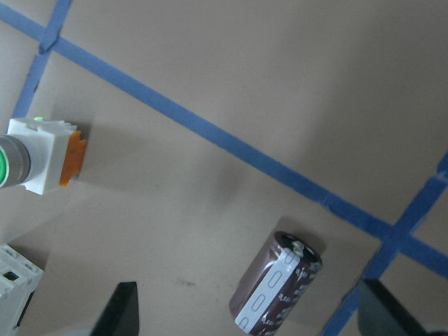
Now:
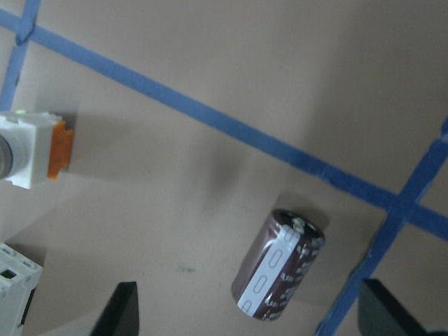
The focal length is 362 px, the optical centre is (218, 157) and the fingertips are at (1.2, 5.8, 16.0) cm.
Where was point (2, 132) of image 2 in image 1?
[22, 139]
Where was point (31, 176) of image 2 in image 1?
[45, 182]
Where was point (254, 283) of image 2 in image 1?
[252, 301]
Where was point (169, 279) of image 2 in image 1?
[168, 291]
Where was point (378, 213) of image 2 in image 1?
[373, 242]
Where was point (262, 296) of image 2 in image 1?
[259, 314]
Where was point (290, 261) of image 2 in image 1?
[288, 282]
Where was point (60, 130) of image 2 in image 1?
[75, 140]
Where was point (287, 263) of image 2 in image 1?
[285, 284]
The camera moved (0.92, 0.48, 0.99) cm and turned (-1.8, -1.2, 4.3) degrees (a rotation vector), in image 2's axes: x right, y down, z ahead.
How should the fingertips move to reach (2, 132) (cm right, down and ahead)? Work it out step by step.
In image 1: (22, 139)
Lens distortion: small
Corrected for the turn = (22, 139) rotated by (1.8, 1.2, -4.3) degrees = (30, 142)
Parallax in x = 30 - 2 = 28 px
Pixels from centre = 30 - 218 = -188 px
Depth = (focal length * move right - pixels from centre * move ahead) / parallax = (362 * 0.92 - (-188) * 0.99) / 28 = (333.04 - (-186.12)) / 28 = 519.16 / 28 = 18.5 cm
Right of the camera = (x - centre x) * depth / focal length = (2 - 218) * 18.5 / 362 = -11.0 cm
Down from the camera = (y - centre y) * depth / focal length = (132 - 157) * 18.5 / 362 = -1.3 cm
Offset = (right, down, depth) - fingertips = (-11.0, -1.3, 18.5) - (1.2, 5.8, 16.0) = (-12.2, -7.1, 2.5) cm
Between the fingers? no
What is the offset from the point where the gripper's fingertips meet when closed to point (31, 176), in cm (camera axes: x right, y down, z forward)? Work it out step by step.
In image 1: (45, 182)
Lens distortion: small
Corrected for the turn = (45, 182) rotated by (1.8, 1.2, -4.3) degrees = (56, 183)
Parallax in x = 56 - 31 = 25 px
Pixels from centre = 56 - 218 = -162 px
Depth = (focal length * move right - pixels from centre * move ahead) / parallax = (362 * 0.92 - (-162) * 0.99) / 25 = (333.04 - (-160.38)) / 25 = 493.42 / 25 = 19.7 cm
Right of the camera = (x - centre x) * depth / focal length = (31 - 218) * 19.7 / 362 = -10.2 cm
Down from the camera = (y - centre y) * depth / focal length = (176 - 157) * 19.7 / 362 = 1.0 cm
Offset = (right, down, depth) - fingertips = (-10.2, 1.0, 19.7) - (1.2, 5.8, 16.0) = (-11.4, -4.8, 3.7) cm
Between the fingers? no
